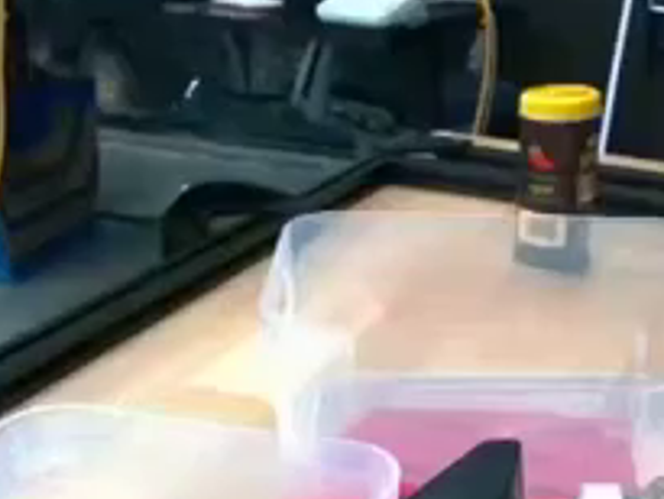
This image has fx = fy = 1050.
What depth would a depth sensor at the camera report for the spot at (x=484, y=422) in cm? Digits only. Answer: 38.3
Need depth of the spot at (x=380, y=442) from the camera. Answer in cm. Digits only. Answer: 39.0
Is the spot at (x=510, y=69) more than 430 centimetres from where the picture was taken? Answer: No.
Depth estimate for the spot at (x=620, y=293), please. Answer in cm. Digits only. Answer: 50.7
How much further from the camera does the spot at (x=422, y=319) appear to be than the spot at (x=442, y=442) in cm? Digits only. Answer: 19.5
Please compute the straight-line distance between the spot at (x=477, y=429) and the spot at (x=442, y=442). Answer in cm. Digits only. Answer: 1.4
